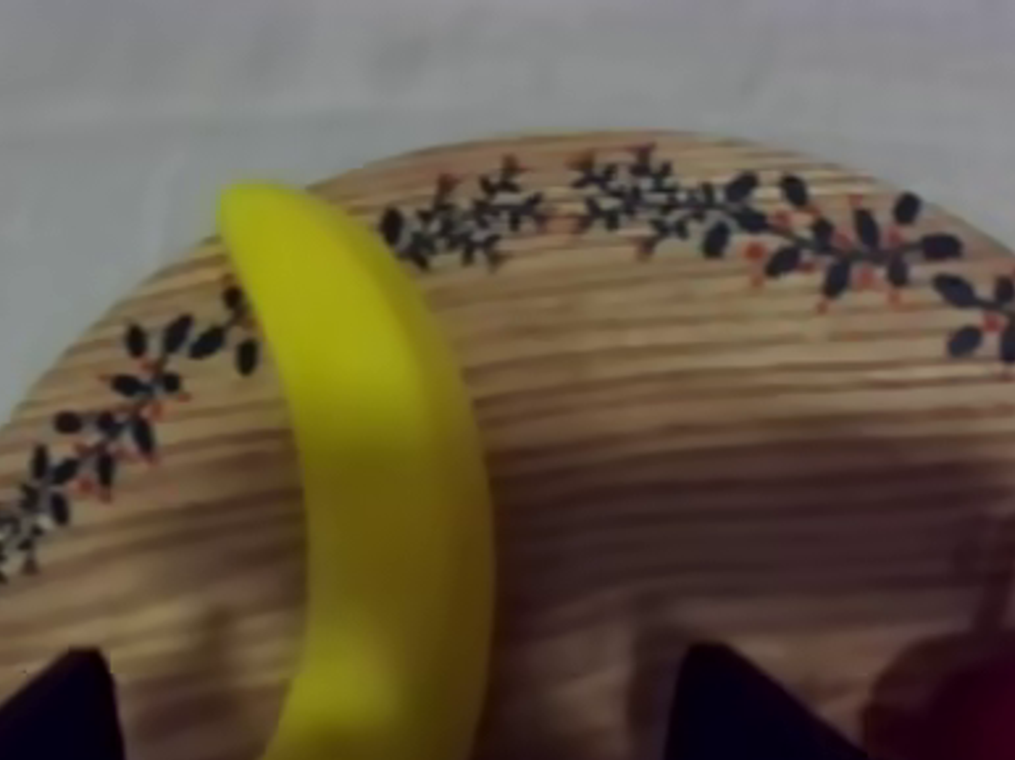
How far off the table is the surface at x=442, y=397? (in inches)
It's 1.4 inches up.
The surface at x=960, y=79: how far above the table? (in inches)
It's 0.0 inches up.
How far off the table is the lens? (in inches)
The camera is at 7.5 inches.
